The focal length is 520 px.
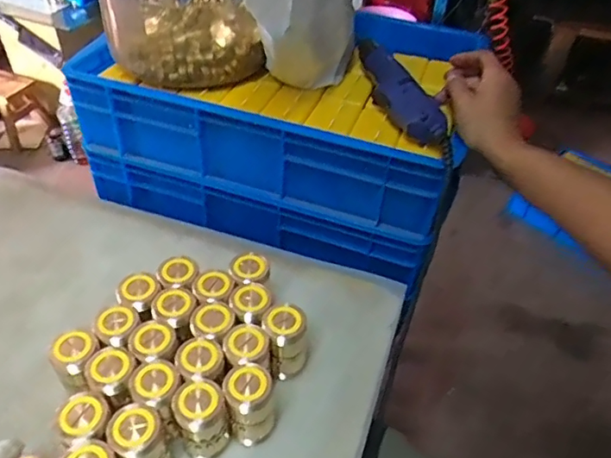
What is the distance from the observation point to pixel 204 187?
0.672m

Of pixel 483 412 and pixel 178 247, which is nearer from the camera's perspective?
pixel 178 247

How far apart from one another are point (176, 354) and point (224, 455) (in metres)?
0.102

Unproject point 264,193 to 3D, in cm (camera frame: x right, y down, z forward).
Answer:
(-5.1, -4.4, 64.7)

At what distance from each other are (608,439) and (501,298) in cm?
49.2

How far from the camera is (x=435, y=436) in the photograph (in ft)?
4.526

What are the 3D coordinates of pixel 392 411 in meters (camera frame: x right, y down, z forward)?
(0.228, 0.481, 1.379)

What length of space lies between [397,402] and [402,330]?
90.3cm

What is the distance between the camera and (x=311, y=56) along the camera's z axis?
1.933 ft

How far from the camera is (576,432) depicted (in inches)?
54.21

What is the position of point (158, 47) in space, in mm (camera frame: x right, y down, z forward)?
(-171, -212, 601)

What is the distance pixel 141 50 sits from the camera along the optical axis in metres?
0.600

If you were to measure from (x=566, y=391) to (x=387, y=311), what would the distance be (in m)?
1.082

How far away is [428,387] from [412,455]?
0.845m

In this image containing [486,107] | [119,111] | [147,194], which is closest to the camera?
[486,107]

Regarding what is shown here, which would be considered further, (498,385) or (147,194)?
(498,385)

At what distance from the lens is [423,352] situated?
4.715 ft

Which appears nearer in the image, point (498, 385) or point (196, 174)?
point (196, 174)

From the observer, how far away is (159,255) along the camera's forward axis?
24.87 inches

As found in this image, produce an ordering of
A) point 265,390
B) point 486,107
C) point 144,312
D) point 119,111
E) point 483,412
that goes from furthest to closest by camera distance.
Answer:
point 483,412, point 119,111, point 486,107, point 144,312, point 265,390

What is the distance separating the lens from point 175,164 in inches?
26.19

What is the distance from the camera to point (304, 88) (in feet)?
2.120

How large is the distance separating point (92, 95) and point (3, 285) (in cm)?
24.7
